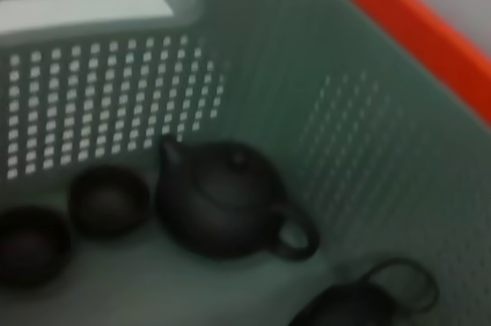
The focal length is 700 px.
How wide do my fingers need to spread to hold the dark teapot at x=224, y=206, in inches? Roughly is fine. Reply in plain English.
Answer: To grasp the dark teapot at x=224, y=206, the gripper must open about 4 in.
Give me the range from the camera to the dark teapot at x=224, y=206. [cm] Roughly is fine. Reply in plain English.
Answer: The dark teapot at x=224, y=206 sits 42 cm from the camera.
